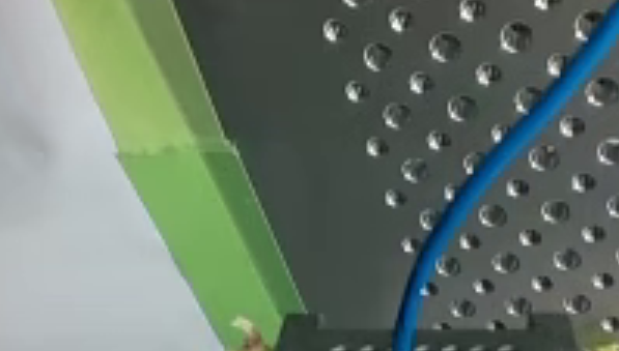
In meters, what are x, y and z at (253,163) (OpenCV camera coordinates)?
(-0.018, -0.004, 0.313)

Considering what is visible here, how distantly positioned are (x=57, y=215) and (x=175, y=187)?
5.8 cm

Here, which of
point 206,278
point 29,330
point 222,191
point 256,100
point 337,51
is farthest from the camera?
point 29,330

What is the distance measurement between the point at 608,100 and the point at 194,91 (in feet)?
0.417

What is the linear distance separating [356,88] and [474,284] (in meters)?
0.083

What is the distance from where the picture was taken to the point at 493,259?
0.307 metres

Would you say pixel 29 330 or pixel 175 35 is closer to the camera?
pixel 175 35

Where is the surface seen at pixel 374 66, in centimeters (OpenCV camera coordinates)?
(1.9, -3.2, 27.7)

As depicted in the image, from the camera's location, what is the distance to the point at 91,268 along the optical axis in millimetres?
376

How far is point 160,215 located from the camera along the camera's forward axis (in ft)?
1.125

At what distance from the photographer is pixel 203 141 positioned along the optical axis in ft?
1.030

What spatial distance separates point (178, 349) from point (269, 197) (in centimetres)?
10.6

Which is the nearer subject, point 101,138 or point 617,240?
point 617,240

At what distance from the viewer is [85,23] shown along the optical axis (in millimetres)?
299

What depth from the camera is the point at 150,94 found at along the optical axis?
12.14 inches

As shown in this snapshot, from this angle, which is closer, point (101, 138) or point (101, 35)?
point (101, 35)

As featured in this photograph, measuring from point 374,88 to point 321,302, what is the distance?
0.328 feet

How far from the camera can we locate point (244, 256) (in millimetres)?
343

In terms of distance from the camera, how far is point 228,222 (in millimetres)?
334

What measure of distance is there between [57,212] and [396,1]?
0.167 metres

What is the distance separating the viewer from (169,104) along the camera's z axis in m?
0.308

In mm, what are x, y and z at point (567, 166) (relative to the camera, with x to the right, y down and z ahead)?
(77, -3, 276)

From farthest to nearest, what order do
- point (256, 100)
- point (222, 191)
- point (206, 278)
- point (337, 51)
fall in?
point (206, 278) > point (222, 191) > point (256, 100) > point (337, 51)
